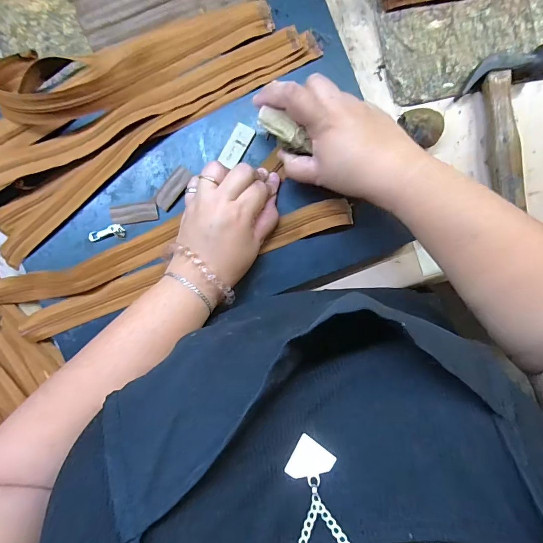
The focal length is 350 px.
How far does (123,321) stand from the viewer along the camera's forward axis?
0.302 meters

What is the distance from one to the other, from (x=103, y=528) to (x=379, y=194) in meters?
0.290

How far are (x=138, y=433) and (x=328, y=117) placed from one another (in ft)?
0.893

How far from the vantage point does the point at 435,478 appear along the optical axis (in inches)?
6.12

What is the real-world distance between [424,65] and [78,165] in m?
0.394

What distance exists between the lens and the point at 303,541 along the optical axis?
15.0cm

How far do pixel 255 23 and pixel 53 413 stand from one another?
402 millimetres

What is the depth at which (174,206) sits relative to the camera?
37.5 centimetres

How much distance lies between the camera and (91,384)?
26.3 cm

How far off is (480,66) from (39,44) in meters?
0.479

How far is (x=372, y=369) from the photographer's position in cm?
19.3

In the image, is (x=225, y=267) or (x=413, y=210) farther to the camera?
(x=225, y=267)

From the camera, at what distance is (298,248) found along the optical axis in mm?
374

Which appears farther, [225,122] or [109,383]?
[225,122]

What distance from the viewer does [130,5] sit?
0.380 meters

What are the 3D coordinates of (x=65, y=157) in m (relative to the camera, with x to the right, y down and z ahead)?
(-0.212, -0.118, 0.358)

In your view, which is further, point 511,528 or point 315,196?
point 315,196

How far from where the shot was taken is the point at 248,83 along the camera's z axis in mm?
370

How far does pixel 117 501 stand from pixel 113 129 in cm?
34.3

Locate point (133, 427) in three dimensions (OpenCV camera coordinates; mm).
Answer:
(-74, 83, 185)

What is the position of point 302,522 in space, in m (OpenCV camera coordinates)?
(0.014, 0.112, 0.155)

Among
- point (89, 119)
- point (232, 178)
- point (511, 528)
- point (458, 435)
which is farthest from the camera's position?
point (89, 119)

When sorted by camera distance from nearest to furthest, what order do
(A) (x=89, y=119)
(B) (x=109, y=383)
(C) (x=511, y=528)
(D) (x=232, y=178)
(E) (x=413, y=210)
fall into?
(C) (x=511, y=528), (B) (x=109, y=383), (E) (x=413, y=210), (D) (x=232, y=178), (A) (x=89, y=119)
